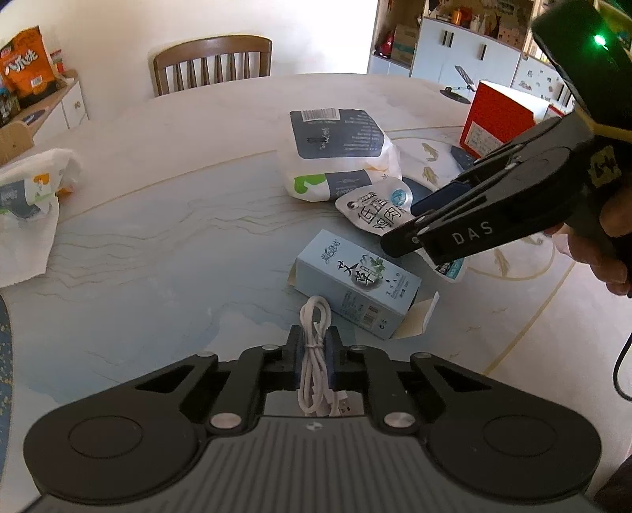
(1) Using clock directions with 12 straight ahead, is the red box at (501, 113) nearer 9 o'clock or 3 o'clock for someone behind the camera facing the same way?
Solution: 3 o'clock
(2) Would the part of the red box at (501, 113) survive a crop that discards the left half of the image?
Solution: Yes
